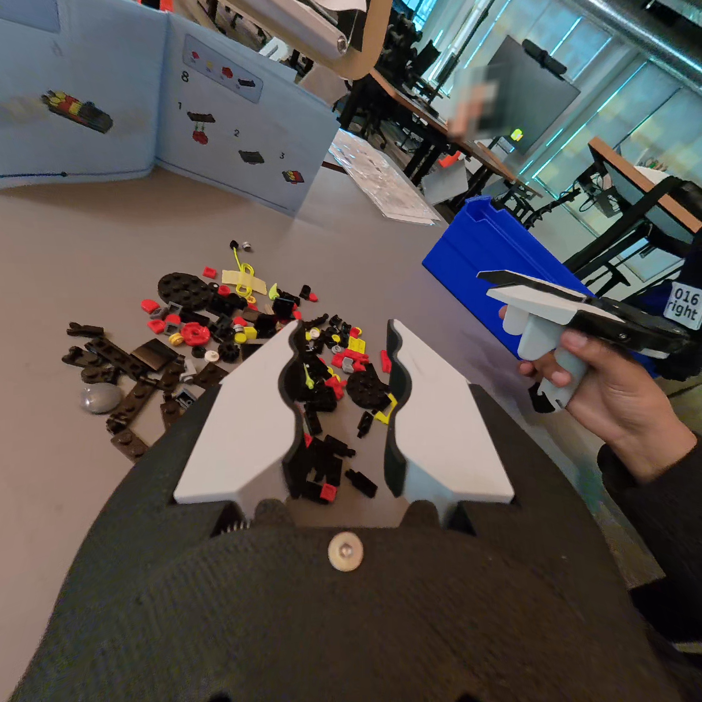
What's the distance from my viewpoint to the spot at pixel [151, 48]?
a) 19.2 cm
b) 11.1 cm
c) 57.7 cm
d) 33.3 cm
a)
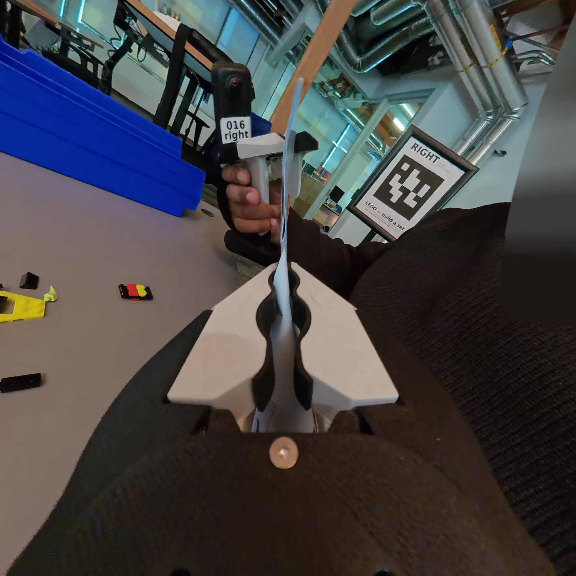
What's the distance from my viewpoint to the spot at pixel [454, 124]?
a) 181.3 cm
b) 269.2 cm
b)
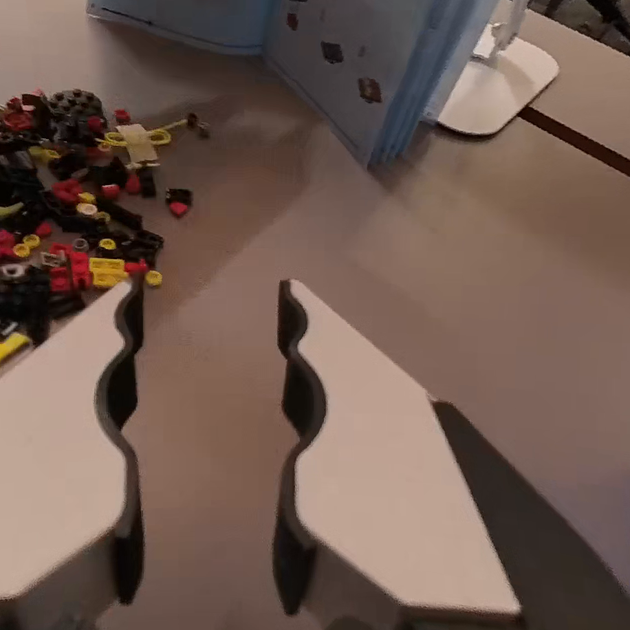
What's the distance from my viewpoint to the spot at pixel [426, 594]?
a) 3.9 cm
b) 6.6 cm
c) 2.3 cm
b)
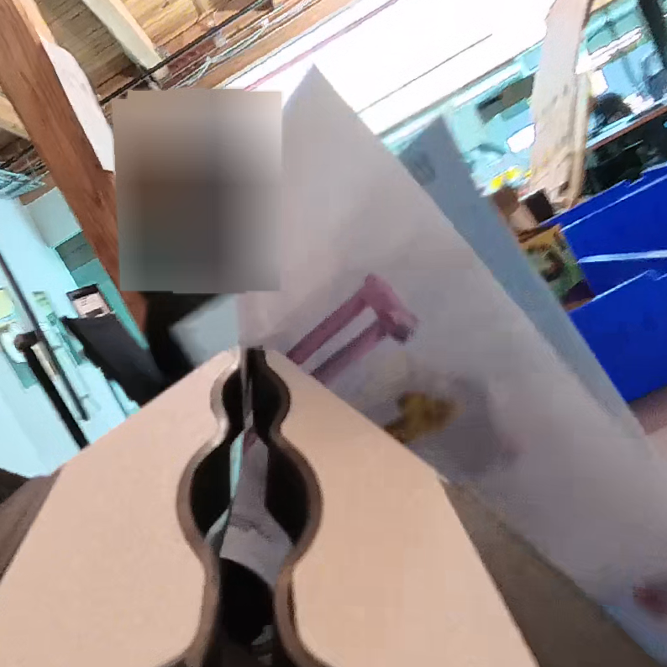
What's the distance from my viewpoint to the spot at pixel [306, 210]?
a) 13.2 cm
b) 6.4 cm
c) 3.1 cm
a)
